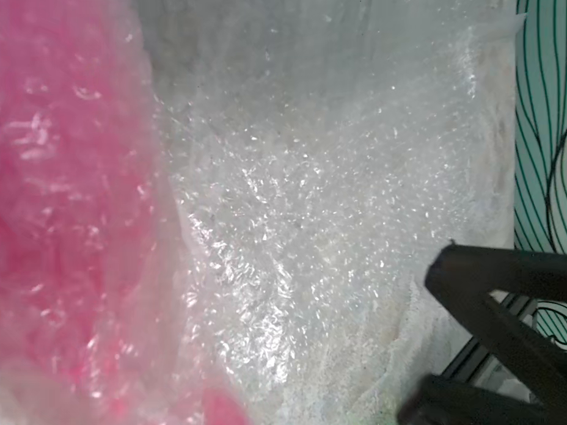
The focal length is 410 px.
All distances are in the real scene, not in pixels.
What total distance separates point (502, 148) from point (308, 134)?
272mm

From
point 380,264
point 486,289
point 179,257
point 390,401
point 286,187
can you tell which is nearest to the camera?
point 486,289

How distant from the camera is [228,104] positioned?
0.196 metres

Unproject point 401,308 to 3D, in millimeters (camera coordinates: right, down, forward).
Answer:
(92, 71, 336)

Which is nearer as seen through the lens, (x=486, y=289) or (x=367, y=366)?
(x=486, y=289)

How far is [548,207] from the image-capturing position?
0.503 m

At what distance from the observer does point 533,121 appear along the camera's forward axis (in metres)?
0.482

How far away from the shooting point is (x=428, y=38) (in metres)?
0.301

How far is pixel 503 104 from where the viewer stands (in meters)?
0.407

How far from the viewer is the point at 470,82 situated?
35.4 centimetres

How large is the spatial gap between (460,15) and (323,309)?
234mm

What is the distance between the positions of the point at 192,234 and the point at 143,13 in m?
0.093

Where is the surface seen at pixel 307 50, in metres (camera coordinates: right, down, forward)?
(0.012, -0.082, 0.226)

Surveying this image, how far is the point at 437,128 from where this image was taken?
32.8 cm

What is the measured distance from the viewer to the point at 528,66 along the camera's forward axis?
466 millimetres

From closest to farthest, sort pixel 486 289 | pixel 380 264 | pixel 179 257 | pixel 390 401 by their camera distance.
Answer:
pixel 486 289 < pixel 179 257 < pixel 380 264 < pixel 390 401

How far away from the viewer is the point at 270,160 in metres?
0.220

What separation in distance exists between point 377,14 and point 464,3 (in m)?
0.110

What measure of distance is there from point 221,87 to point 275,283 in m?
0.106

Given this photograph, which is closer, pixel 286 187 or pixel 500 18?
pixel 286 187

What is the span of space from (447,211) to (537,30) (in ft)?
0.732

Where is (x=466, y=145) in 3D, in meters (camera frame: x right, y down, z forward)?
(0.155, -0.054, 0.369)

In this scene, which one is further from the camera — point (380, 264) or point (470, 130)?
point (470, 130)
